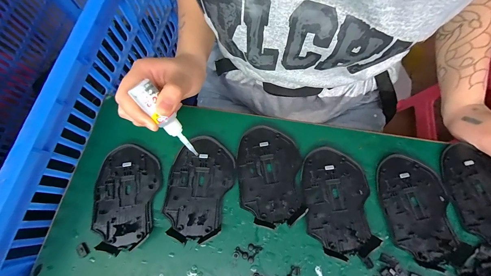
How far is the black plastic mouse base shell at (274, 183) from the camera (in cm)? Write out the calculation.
Edge pixels: (265, 126), (273, 228)
Real size ≈ 11.8 cm
Size in the image = √((273 - 265)² + (228 - 126)²) = 102 px
Focal length ≈ 230 px
Distance = focal length · real size / size in the image = 230 · 11.8 / 102 = 26.6 cm
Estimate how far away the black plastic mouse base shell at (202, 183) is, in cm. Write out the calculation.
Edge pixels: (212, 137), (182, 243)
Real size ≈ 12.5 cm
Size in the image = √((212 - 182)² + (243 - 137)²) = 110 px
Distance = focal length · real size / size in the image = 230 · 12.5 / 110 = 26.1 cm
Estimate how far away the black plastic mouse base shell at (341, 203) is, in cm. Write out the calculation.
Edge pixels: (321, 147), (346, 260)
Real size ≈ 12.8 cm
Size in the image = √((346 - 321)² + (260 - 147)²) = 116 px
Distance = focal length · real size / size in the image = 230 · 12.8 / 116 = 25.4 cm
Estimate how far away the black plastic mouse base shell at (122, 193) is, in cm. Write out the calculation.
Edge pixels: (136, 144), (113, 254)
Real size ≈ 12.7 cm
Size in the image = √((136 - 113)² + (254 - 144)²) = 112 px
Distance = focal length · real size / size in the image = 230 · 12.7 / 112 = 26.1 cm
